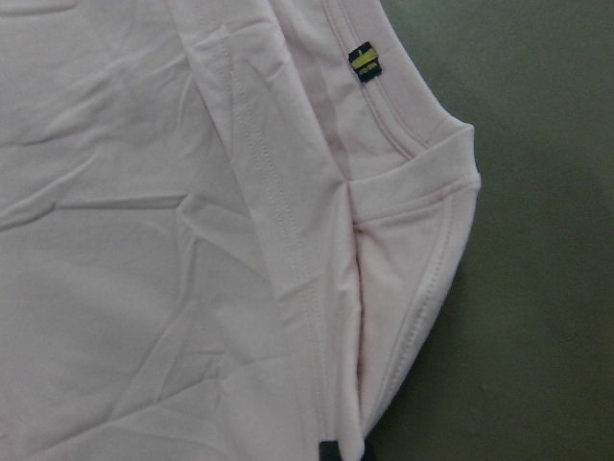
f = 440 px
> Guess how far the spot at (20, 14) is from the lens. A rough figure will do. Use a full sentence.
As far as I can tell, the spot at (20, 14) is 23 cm from the camera.
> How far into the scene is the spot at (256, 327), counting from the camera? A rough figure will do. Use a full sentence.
The spot at (256, 327) has a depth from the camera of 22 cm.
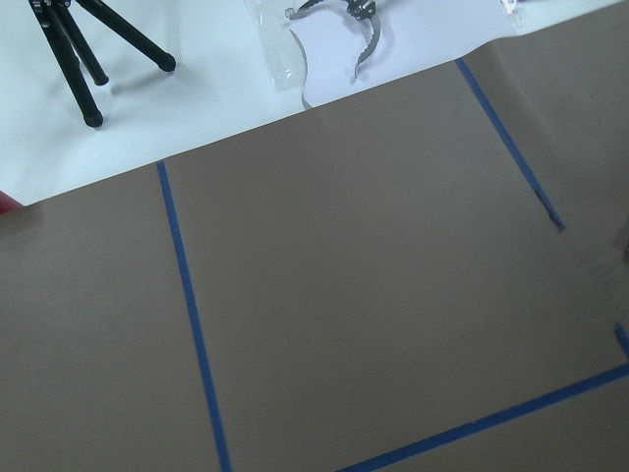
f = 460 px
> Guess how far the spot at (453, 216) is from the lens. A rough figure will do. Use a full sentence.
As far as I can tell, the spot at (453, 216) is 51 cm from the camera.
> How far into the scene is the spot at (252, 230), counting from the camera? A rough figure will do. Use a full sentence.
The spot at (252, 230) has a depth from the camera of 52 cm.
